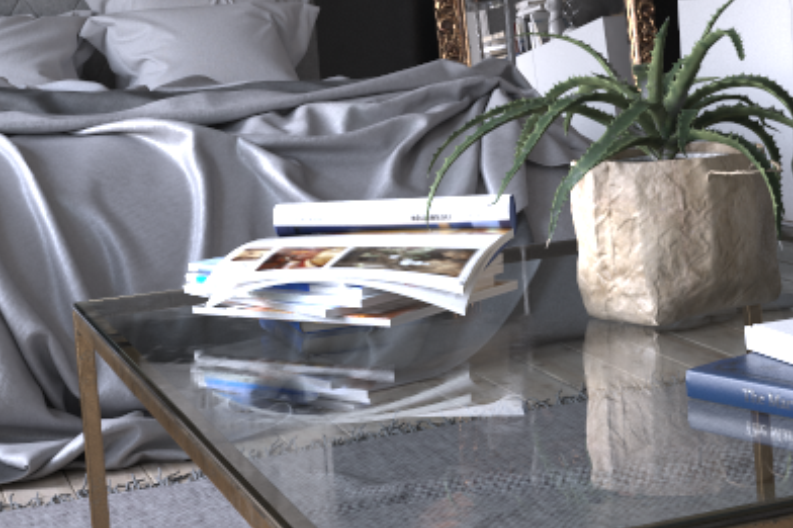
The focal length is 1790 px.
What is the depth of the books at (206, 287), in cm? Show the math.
Edge pixels: (185, 279), (501, 283)
True size ~ 39.9 cm
Apparent size = sqrt((501 - 185)**2 + (283 - 279)**2) = 316 px
Distance from the camera = focal length * true size / apparent size = 1790 * 39.9 / 316 = 226.0 cm
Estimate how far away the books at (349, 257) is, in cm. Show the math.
Edge pixels: (188, 269), (503, 251)
True size ~ 39.2 cm
Apparent size = sqrt((503 - 188)**2 + (269 - 251)**2) = 316 px
Distance from the camera = focal length * true size / apparent size = 1790 * 39.2 / 316 = 222.1 cm
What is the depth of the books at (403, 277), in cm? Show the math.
Edge pixels: (185, 275), (503, 263)
True size ~ 40.5 cm
Apparent size = sqrt((503 - 185)**2 + (275 - 263)**2) = 318 px
Distance from the camera = focal length * true size / apparent size = 1790 * 40.5 / 318 = 228.0 cm
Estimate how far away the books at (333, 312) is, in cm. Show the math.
Edge pixels: (193, 308), (505, 295)
True size ~ 39.1 cm
Apparent size = sqrt((505 - 193)**2 + (308 - 295)**2) = 312 px
Distance from the camera = focal length * true size / apparent size = 1790 * 39.1 / 312 = 224.3 cm
